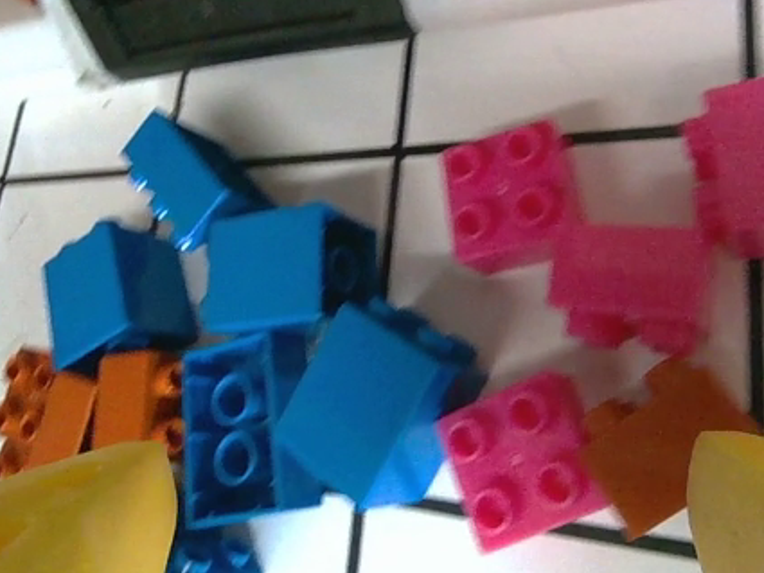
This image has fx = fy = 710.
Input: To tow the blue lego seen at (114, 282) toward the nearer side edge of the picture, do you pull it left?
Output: Yes.
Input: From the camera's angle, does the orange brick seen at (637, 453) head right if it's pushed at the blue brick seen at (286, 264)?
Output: No.
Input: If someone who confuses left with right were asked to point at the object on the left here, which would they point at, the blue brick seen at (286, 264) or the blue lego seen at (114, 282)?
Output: The blue brick.
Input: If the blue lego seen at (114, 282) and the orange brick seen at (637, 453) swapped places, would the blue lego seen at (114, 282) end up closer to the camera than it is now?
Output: Yes.
